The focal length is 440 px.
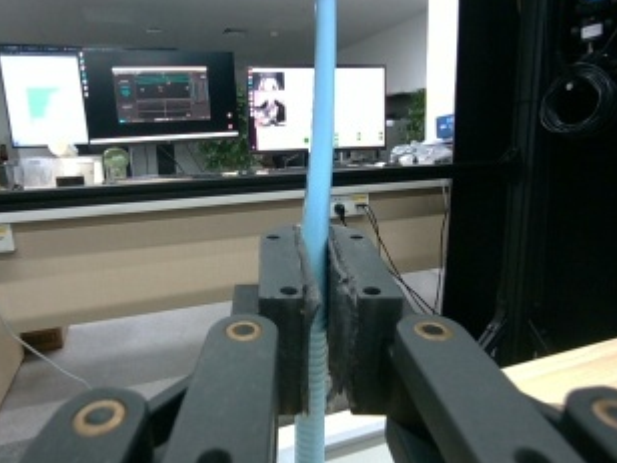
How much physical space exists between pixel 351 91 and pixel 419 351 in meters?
1.824

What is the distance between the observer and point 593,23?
42.23 inches

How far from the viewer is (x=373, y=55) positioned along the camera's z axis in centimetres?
562.2

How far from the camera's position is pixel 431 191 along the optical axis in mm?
1681

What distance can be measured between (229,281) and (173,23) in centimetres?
446.0

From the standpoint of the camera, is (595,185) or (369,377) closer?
(369,377)

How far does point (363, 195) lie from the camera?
5.189 ft

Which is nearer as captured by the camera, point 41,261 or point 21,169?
point 41,261

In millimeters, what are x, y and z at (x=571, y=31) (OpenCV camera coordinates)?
(641, -490, 1104)

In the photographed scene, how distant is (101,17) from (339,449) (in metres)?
5.483

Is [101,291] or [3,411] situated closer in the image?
[101,291]

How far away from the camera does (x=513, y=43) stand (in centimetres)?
121.0

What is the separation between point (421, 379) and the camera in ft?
0.207

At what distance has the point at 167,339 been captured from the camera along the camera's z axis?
203.2 cm

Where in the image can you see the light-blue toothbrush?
[317, 141]

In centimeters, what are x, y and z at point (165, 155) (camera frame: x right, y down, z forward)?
(-64.0, -34.0, 189.7)

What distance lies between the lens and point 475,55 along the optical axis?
1203mm

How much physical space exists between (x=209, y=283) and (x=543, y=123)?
1.099 metres
